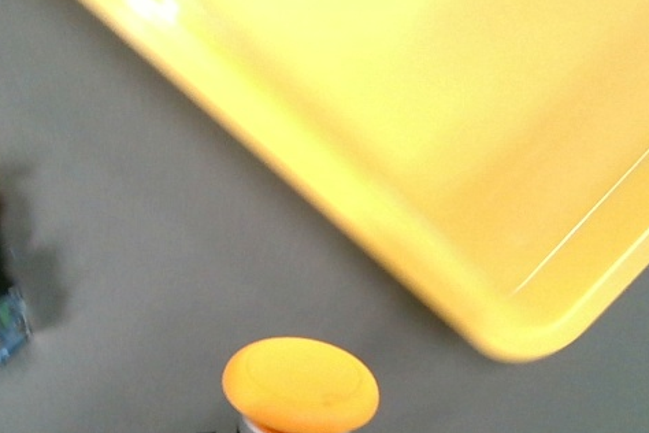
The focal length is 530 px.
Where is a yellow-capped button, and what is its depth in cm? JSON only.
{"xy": [299, 387], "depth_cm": 12.5}
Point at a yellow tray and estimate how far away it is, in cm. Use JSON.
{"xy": [511, 122], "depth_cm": 24.9}
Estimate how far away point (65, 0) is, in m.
0.217
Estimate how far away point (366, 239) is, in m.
0.228
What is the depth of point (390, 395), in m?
0.281
